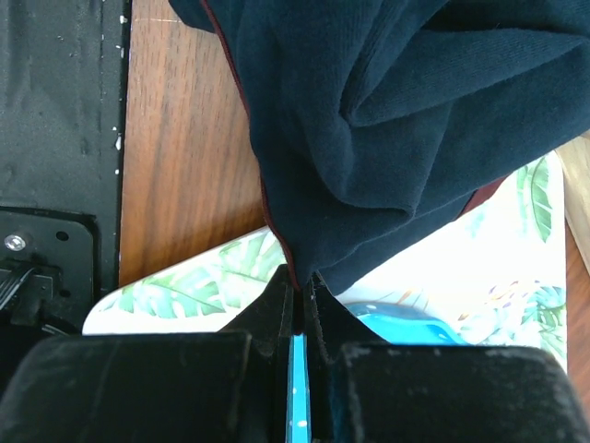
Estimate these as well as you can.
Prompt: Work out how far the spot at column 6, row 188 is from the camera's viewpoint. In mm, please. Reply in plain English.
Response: Along the camera's viewing axis, the spot at column 6, row 188 is 186mm out.

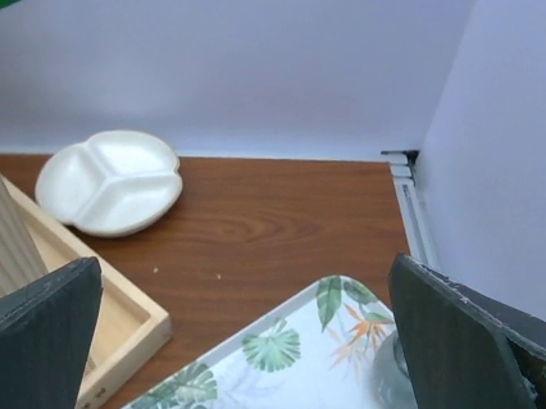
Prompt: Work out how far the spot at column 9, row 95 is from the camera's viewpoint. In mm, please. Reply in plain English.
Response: Along the camera's viewing axis, the spot at column 9, row 95 is 776mm out.

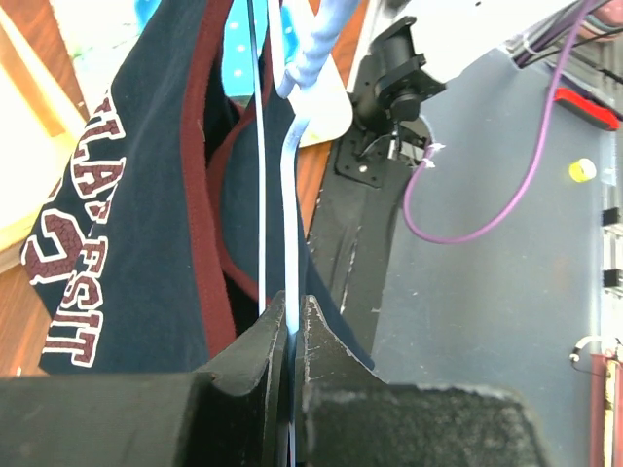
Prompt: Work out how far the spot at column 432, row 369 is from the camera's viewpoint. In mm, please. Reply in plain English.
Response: Along the camera's viewing axis, the spot at column 432, row 369 is 477mm out.

